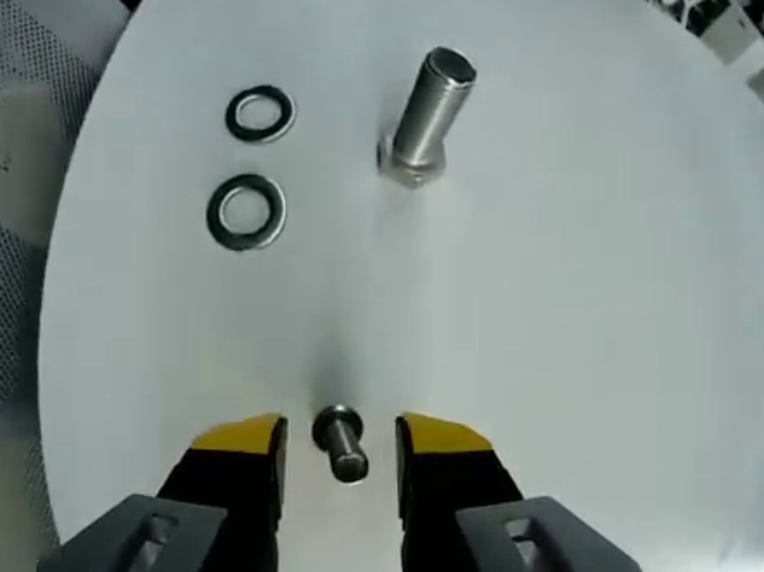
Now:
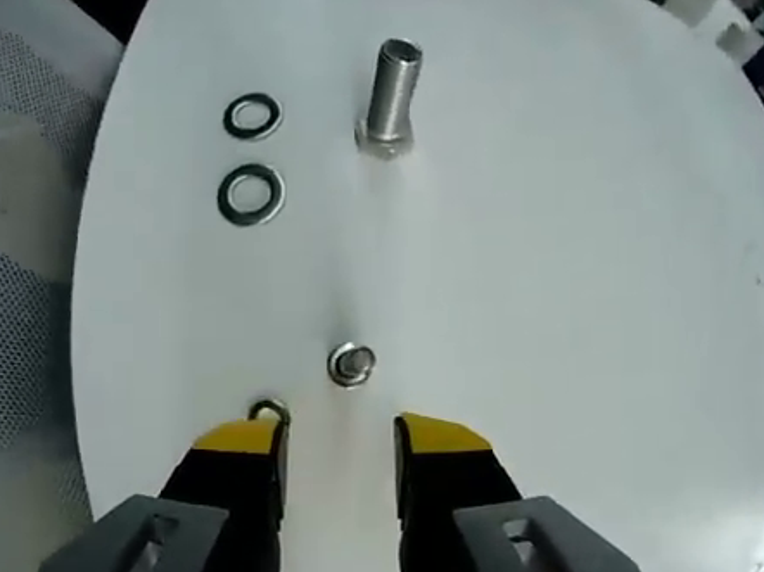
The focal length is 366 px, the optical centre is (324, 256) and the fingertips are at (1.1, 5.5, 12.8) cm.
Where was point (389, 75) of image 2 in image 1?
[431, 92]
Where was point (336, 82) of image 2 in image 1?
[363, 85]
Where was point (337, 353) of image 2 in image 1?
[334, 386]
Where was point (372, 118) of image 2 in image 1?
[401, 137]
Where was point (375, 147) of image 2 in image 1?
[400, 172]
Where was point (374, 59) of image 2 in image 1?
[415, 68]
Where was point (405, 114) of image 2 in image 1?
[439, 139]
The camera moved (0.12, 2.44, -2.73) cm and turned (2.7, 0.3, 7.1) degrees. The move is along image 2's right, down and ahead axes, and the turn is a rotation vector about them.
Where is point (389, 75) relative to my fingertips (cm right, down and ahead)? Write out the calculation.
In image 1: (431, 92)
Lens distortion: too large to triangulate
Depth by eye ≈ 14.5 cm
Right of the camera ≈ 2.9 cm
Down from the camera ≈ -8.0 cm
Offset = (right, down, depth) - fingertips = (2.9, -8.0, 14.5) - (1.1, 5.5, 12.8) = (1.8, -13.5, 1.7) cm
Between the fingers? no
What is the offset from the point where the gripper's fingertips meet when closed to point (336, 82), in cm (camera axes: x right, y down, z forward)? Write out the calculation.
In image 1: (363, 85)
Lens distortion: too large to triangulate
Depth by eye ≈ 21.6 cm
Right of the camera ≈ 0.7 cm
Down from the camera ≈ -11.2 cm
Offset = (right, down, depth) - fingertips = (0.7, -11.2, 21.6) - (1.1, 5.5, 12.8) = (-0.4, -16.7, 8.8) cm
Between the fingers? no
